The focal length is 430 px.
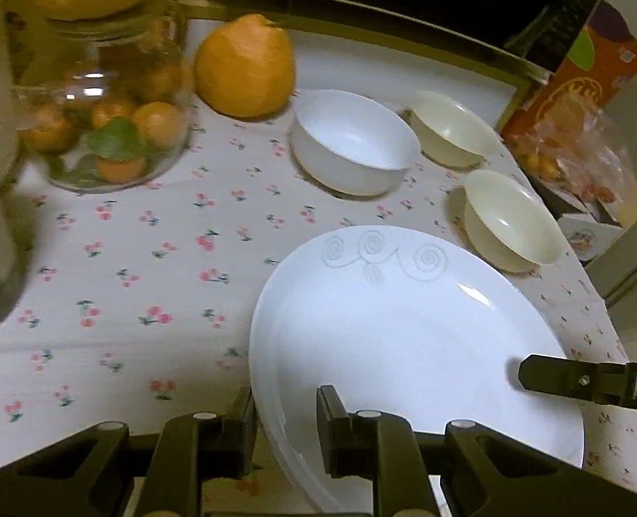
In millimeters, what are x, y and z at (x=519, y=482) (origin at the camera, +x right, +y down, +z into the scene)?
(38, 40, 64)

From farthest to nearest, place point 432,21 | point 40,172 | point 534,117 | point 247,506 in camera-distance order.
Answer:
point 534,117 → point 432,21 → point 40,172 → point 247,506

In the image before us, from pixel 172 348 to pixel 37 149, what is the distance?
18.9 cm

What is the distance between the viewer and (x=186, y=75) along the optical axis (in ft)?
1.011

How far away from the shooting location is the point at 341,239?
0.702 ft

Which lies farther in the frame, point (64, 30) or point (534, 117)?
point (534, 117)

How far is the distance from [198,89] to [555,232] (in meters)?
0.361

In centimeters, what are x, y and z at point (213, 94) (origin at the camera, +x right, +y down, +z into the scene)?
(-9.0, -14.8, 35.6)

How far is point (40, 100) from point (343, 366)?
0.238 m

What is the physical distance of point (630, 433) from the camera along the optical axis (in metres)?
0.293

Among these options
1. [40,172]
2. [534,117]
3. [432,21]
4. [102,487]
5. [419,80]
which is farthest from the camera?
[534,117]

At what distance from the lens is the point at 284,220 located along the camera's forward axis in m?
0.316

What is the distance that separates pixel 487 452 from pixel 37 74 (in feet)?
1.014

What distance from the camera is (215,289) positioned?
257 millimetres

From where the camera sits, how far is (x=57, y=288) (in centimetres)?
22.2

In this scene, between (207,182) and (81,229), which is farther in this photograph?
(207,182)

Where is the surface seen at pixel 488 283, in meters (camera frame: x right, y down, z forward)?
(0.094, 0.012, 0.223)

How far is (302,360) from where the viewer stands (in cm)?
18.0

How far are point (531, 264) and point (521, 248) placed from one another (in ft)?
0.209

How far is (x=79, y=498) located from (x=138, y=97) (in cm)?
29.3

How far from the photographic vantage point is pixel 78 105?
9.82 inches

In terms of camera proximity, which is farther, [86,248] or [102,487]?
[86,248]

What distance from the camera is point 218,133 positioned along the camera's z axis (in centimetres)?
35.1
